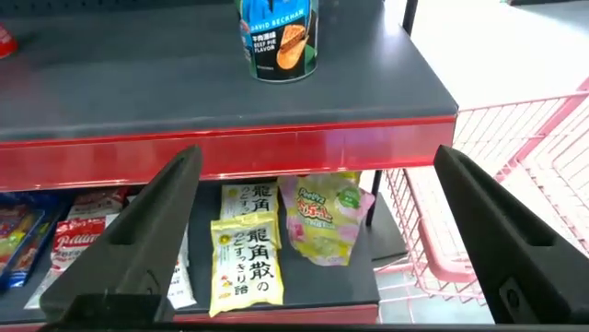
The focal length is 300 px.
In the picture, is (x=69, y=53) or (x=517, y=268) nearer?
(x=517, y=268)

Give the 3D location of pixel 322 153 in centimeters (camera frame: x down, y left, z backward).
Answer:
(-1.1, -2.6, -26.3)

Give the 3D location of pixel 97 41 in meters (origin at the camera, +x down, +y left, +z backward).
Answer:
(-0.150, 0.234, -0.358)

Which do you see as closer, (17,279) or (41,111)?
(41,111)

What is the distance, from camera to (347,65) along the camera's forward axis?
0.969 feet

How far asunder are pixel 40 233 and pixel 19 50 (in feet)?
0.936

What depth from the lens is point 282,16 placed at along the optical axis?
23.8 cm

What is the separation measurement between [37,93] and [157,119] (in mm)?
139

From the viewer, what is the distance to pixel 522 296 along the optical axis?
2.98 inches

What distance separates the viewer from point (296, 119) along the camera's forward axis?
24.6 cm

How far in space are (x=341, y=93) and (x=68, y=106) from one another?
0.243 metres

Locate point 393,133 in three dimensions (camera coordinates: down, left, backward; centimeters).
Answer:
(-2.7, -8.5, -25.3)

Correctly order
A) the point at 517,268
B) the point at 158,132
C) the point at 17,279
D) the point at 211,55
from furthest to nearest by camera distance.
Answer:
the point at 17,279, the point at 211,55, the point at 158,132, the point at 517,268

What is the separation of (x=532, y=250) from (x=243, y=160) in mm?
217

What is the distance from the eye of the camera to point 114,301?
63 mm

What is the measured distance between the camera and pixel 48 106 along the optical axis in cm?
26.8

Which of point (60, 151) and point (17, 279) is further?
point (17, 279)

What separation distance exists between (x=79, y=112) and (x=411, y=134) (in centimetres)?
28.6

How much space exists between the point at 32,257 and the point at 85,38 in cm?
33.7

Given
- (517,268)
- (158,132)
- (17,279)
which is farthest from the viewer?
(17,279)

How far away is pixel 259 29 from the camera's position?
245mm

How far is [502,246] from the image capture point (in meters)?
0.084

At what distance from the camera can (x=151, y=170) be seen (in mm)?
265
